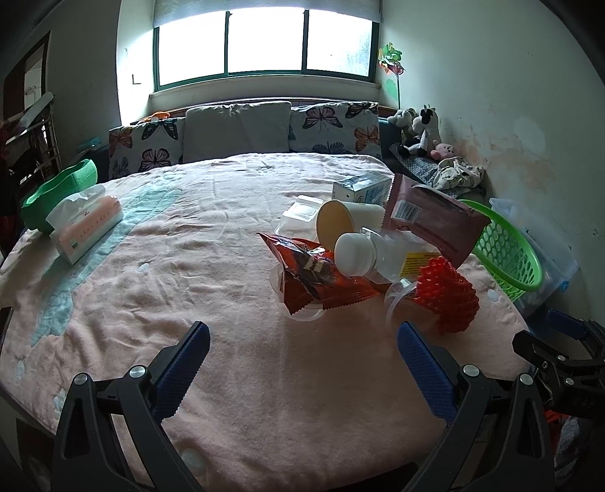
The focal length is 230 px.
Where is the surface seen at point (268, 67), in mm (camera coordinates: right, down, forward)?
(-290, -1683, 1546)

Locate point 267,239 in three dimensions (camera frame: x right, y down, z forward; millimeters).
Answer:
(-33, -18, 226)

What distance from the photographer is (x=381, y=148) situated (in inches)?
52.63

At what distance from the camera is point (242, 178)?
0.485 m

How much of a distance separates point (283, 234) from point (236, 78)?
1.905 m

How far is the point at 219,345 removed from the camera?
19.7 cm

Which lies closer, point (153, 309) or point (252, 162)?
point (153, 309)

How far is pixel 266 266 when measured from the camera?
0.281 metres

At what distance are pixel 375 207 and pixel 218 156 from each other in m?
1.063

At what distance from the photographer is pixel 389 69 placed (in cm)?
110.3

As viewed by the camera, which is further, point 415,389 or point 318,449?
point 415,389

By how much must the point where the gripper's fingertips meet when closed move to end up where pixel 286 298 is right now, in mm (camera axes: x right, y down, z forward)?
(-11, -4, 45)

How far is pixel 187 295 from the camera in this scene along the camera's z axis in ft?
0.791

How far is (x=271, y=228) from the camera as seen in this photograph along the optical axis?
340 mm

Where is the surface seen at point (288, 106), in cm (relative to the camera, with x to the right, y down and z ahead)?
(-6.8, -81.1, 106.6)

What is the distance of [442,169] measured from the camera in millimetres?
994

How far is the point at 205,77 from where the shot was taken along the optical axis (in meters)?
1.470

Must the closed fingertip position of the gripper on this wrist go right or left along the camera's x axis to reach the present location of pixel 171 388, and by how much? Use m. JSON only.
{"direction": "left", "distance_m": 0.048}

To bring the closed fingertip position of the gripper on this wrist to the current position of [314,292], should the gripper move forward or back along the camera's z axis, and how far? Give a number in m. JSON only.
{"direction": "forward", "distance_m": 0.059}

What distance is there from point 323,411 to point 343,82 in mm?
2241

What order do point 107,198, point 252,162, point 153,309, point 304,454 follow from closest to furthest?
point 304,454, point 153,309, point 107,198, point 252,162

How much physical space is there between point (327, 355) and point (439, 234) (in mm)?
165

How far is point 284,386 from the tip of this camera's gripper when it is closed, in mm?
85

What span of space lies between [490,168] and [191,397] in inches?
55.52

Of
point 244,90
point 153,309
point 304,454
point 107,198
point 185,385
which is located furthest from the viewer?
point 244,90

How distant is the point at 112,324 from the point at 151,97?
216.2 cm

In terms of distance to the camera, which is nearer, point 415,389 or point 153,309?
point 415,389
